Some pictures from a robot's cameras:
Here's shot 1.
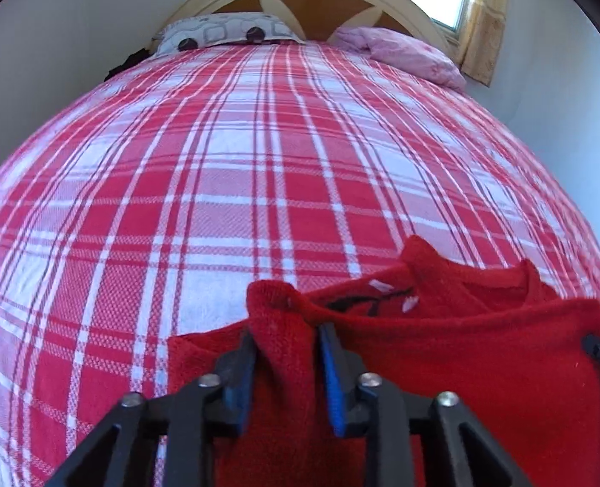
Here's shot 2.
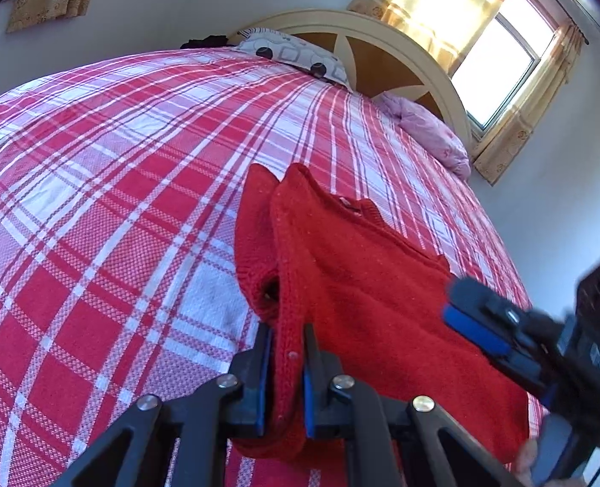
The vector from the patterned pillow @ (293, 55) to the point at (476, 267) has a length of 1156 millimetres.
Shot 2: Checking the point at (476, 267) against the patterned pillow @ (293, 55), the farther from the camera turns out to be the patterned pillow @ (293, 55).
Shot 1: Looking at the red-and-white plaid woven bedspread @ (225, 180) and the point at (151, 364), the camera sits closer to the point at (151, 364).
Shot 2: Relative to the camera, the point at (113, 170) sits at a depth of 187 millimetres.
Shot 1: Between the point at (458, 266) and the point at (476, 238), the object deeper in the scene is the point at (476, 238).
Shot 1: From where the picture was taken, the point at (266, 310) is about 109 millimetres away.
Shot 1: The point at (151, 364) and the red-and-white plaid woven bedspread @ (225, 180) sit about 144 millimetres from each other.
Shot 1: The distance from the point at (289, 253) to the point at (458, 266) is 126 millimetres.
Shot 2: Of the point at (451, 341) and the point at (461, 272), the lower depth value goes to the point at (451, 341).
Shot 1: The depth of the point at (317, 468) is 87 millimetres.
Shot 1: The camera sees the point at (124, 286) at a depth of 131 millimetres.
